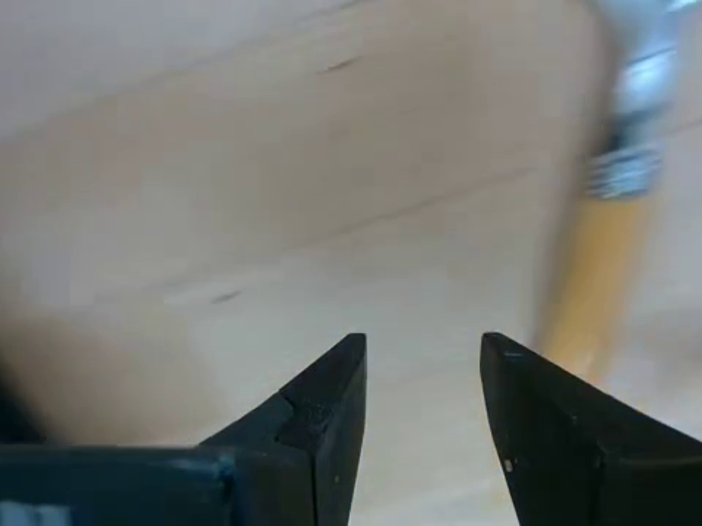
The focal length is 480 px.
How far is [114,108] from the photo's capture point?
123mm

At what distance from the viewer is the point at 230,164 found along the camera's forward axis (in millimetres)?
127

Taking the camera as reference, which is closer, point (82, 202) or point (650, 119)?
point (650, 119)

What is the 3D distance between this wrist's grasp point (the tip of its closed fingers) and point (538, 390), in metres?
0.038

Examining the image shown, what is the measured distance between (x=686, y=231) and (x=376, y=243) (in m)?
0.085

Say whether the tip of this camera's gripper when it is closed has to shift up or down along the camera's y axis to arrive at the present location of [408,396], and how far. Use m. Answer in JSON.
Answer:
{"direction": "down", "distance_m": 0.024}

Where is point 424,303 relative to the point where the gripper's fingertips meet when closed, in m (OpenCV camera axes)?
(0.005, -0.008, 0.031)

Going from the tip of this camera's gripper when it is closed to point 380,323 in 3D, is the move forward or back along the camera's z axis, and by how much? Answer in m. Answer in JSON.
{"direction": "forward", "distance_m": 0.036}

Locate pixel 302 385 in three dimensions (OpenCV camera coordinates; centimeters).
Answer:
(-0.8, 2.0, 7.8)

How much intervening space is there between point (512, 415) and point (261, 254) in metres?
0.083

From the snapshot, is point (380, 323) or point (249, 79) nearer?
point (249, 79)

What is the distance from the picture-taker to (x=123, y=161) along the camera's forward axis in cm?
12.9

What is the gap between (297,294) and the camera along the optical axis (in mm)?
142

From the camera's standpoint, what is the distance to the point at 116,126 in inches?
4.92

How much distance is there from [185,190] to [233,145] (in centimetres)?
1.9

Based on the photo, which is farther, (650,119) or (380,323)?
(380,323)

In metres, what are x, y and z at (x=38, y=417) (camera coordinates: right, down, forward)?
(-0.110, 0.055, 0.172)

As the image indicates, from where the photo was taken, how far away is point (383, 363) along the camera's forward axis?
0.494 feet

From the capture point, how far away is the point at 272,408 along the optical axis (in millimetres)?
69

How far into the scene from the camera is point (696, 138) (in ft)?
0.373

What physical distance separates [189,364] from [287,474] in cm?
11.7

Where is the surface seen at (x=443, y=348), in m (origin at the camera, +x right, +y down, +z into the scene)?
(0.029, 0.027, 0.146)

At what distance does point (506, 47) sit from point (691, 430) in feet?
0.455

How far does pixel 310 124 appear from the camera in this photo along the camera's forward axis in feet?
0.394

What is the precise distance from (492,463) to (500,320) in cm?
6.0
